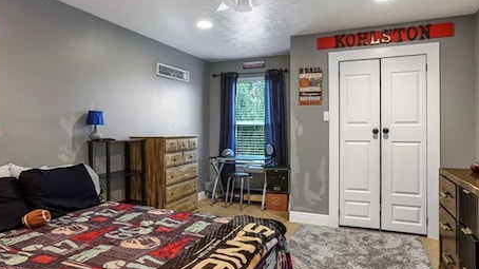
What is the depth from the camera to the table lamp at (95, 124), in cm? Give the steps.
Edges: (95, 110), (95, 139)
Physical span across the view ≈ 30.4 cm
Span in pixels = 139 − 110 = 29 px
Focal length ≈ 310 px
Distance from the camera = focal length × physical span / span in pixels = 310 × 30.4 / 29 = 325.0 cm
